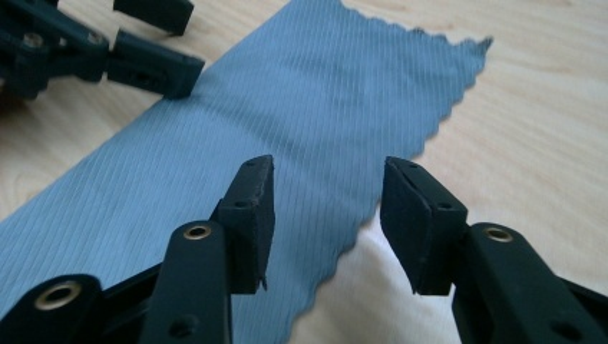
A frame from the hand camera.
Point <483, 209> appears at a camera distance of 12.5 cm.
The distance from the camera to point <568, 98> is 15.3 cm.
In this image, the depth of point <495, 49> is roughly 17.5 cm.
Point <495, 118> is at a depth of 15.0 cm.
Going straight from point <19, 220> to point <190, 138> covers 8.1 cm.
